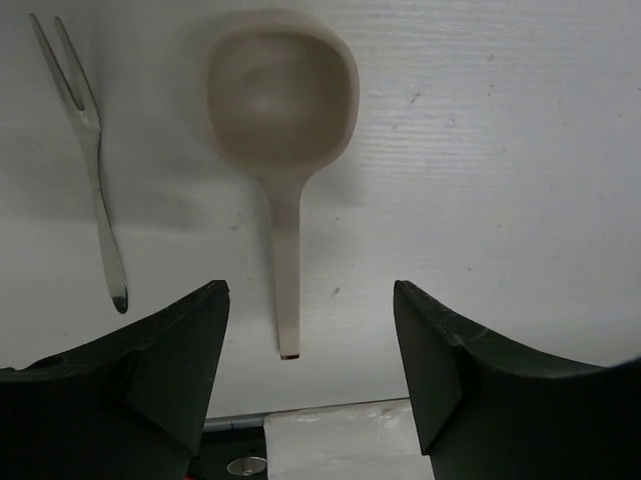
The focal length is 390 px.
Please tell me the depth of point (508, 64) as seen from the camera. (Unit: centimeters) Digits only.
13.8
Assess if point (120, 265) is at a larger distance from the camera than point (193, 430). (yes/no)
Yes.
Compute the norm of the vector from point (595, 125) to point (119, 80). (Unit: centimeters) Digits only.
18.0
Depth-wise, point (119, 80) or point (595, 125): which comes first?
point (119, 80)
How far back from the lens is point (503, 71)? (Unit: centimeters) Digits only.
13.9
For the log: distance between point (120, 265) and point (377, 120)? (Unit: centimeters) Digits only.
12.3
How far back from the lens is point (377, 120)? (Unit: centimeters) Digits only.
14.4
